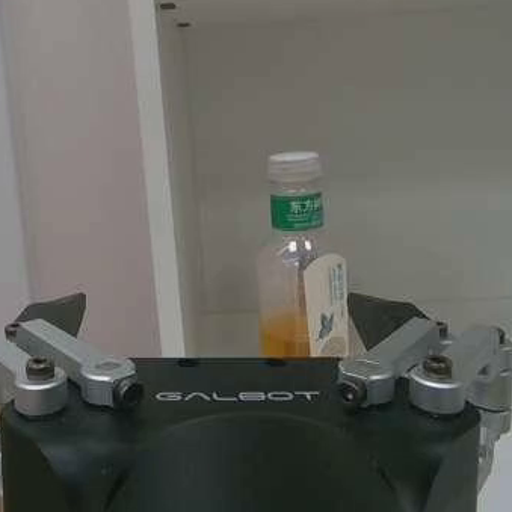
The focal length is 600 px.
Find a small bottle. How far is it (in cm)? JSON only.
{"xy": [295, 245], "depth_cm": 45.3}
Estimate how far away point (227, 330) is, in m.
0.647
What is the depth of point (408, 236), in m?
0.672
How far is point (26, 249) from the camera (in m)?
0.716
